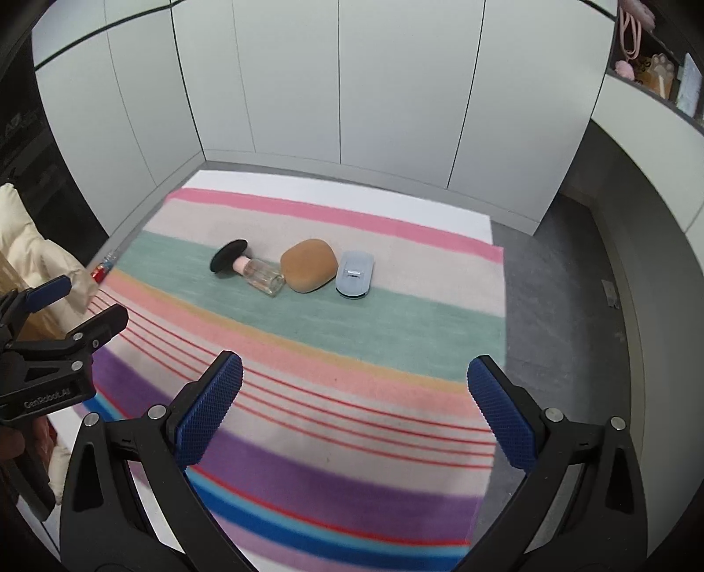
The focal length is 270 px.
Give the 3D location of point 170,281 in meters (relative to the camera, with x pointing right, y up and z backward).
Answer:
(-0.236, -0.007, -0.295)

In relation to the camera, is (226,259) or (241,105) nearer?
(226,259)

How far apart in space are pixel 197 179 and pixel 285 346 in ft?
1.28

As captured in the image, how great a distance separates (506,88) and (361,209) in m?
0.74

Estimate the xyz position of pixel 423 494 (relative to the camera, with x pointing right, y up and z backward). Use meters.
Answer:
(0.060, -0.186, -0.169)

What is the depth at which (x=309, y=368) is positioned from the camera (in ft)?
0.79

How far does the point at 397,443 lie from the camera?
0.653 feet

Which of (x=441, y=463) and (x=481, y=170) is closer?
(x=441, y=463)

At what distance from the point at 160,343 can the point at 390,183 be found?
1060mm

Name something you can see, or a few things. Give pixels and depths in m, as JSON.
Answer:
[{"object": "striped cloth", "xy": [396, 325], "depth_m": 0.268}, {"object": "black puff", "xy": [229, 261], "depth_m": 0.289}]

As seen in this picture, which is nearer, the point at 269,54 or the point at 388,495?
the point at 388,495

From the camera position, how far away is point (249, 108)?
1.01 m

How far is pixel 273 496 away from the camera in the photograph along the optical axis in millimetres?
166

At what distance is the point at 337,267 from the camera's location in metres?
0.30

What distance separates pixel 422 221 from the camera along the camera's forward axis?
35.9 centimetres

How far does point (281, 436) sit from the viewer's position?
20.1cm

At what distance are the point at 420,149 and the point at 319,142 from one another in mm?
432

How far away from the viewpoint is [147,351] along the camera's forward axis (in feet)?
0.78
